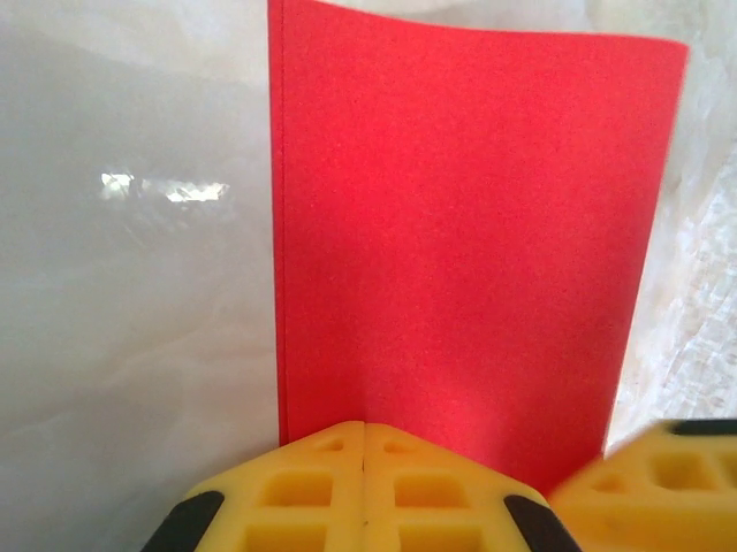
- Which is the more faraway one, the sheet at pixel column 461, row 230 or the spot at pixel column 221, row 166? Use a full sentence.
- Given the sheet at pixel column 461, row 230 and the spot at pixel column 221, row 166, the farther one from the lens is the sheet at pixel column 461, row 230.
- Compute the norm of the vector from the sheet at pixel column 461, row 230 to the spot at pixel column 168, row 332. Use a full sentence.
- The vector from the sheet at pixel column 461, row 230 to the spot at pixel column 168, row 332 has a length of 61 mm.
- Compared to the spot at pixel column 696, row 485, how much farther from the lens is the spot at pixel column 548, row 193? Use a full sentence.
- The depth gap between the spot at pixel column 696, row 485 and the farther spot at pixel column 548, row 193 is 31 mm.
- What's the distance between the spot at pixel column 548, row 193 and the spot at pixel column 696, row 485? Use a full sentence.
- The distance separating the spot at pixel column 548, row 193 and the spot at pixel column 696, row 485 is roughly 68 mm.
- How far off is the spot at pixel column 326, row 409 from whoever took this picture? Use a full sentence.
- In this image, the depth of the spot at pixel column 326, row 409 is roughly 87 mm.
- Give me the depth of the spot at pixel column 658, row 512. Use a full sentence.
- The spot at pixel column 658, row 512 sits 77 mm from the camera.
